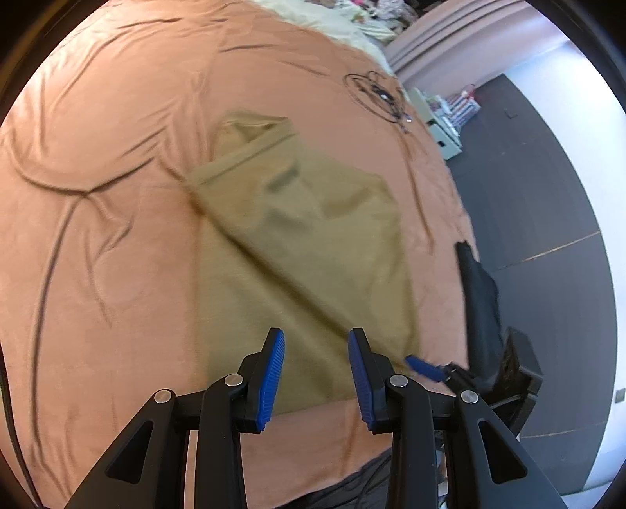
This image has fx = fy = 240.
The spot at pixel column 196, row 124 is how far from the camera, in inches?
8.6
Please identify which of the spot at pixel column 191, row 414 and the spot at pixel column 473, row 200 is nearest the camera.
spot at pixel column 191, row 414
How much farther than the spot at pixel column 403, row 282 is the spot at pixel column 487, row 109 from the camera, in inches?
29.7
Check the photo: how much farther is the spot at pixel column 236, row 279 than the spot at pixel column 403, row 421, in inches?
5.5
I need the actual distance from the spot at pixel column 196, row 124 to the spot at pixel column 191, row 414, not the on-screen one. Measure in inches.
11.2
